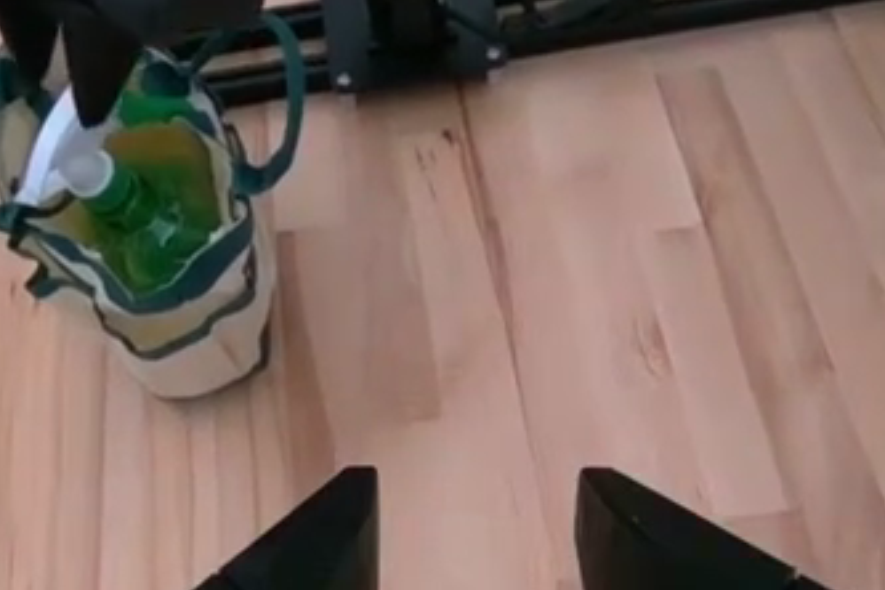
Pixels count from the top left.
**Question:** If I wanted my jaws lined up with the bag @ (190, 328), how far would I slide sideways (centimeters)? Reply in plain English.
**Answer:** To line the gripper up with the bag @ (190, 328), it needs to move 12.0 centimeters to the left.

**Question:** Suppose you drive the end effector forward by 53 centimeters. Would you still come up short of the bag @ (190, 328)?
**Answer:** Nope.

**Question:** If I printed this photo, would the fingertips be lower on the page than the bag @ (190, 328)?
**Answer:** Yep.

